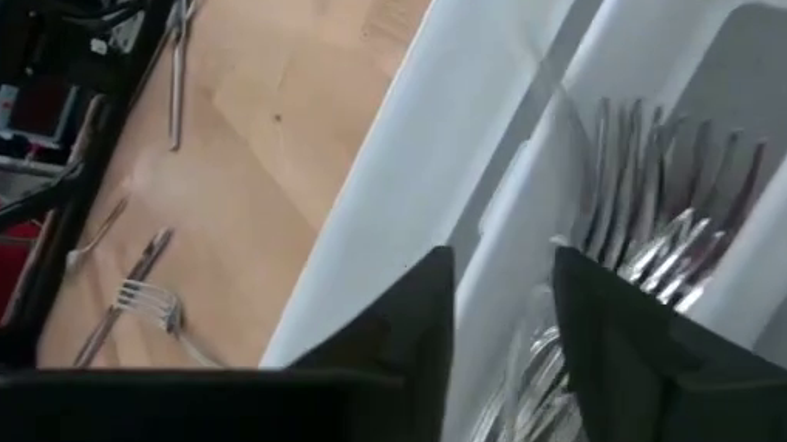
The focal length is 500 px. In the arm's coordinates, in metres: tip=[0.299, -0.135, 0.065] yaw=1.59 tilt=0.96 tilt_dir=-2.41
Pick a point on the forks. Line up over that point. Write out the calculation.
Forks: pixel (657, 192)
Spot straight below the gripper: (623, 282)
Gap right in the picture ≈ 0.013 m
Gap up in the picture ≈ 0.025 m
Picture right, in the arm's axes = (cos(yaw), sin(yaw)) = (cos(1.59), sin(1.59)) = (-0.019, 1.000)
Picture up, in the arm's axes = (-sin(yaw), cos(yaw)) = (-1.000, -0.019)
Move = gap right × picture right + gap up × picture up = 0.013 × (-0.019, 1.000) + 0.025 × (-1.000, -0.019) = (-0.025, 0.013) m
Goal = tip + move = (0.299, -0.135) + (-0.025, 0.013) = (0.274, -0.122) m
Distance to move = √((-0.025)² + 0.013²) = 0.028 m
Lined up already (within 0.02 m)? 0.028 ≥ 0.02, so no
